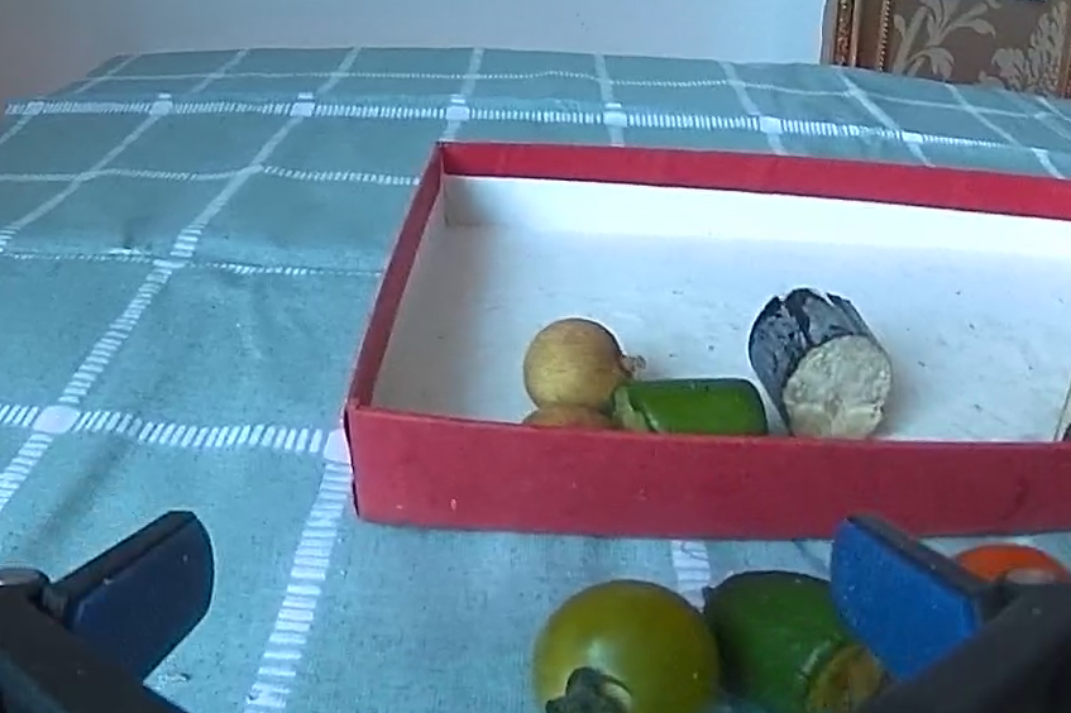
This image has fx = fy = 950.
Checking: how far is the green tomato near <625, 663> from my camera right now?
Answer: 15.6 cm.
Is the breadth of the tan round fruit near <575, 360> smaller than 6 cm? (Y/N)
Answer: Y.
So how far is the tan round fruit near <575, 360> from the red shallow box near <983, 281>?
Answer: 20.7 cm.
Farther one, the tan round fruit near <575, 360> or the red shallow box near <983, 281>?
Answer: The red shallow box.
